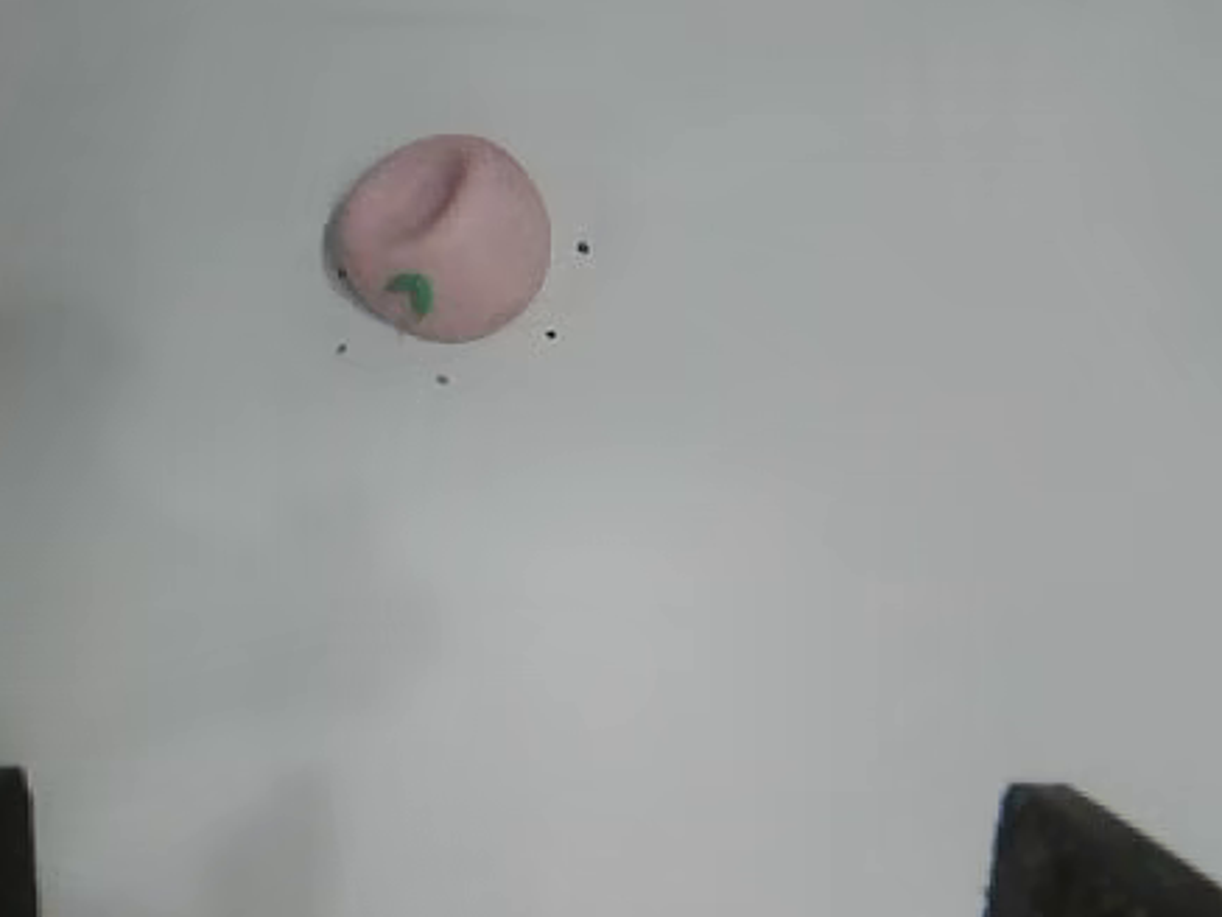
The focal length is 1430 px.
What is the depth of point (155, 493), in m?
0.43
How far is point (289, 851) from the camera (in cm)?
38.8
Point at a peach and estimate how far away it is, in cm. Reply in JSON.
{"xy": [440, 236], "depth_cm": 41.9}
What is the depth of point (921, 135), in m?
0.48
